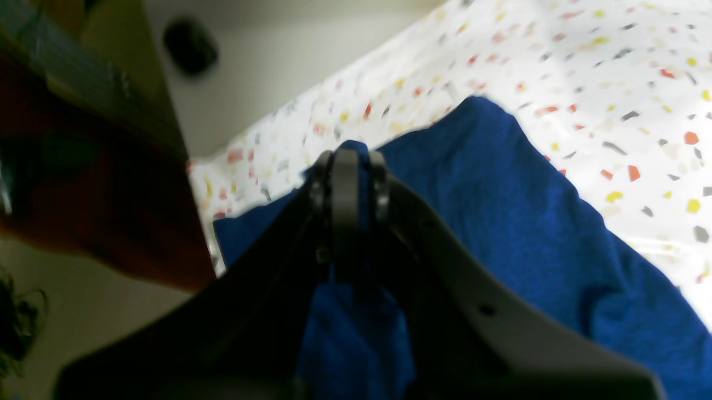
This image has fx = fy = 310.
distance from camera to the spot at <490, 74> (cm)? 30.9 centimetres.
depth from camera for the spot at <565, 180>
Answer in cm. 25.1 centimetres.
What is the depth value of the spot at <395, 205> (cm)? 9.1 centimetres.
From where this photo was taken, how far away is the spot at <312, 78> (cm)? 37.6 centimetres.
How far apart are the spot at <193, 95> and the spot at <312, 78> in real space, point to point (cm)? 18.5 centimetres.
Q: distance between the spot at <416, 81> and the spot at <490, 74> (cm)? 7.5 centimetres.
